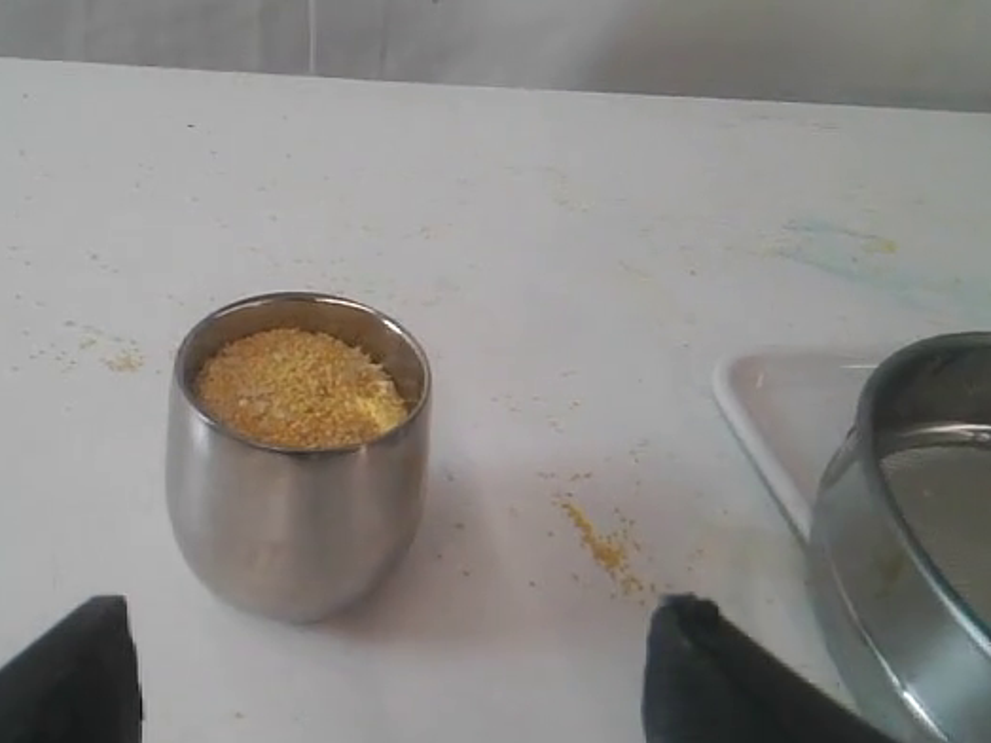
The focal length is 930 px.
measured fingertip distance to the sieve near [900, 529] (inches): 7.4
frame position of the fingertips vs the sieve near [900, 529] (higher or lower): lower
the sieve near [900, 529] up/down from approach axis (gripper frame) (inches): down 1.8
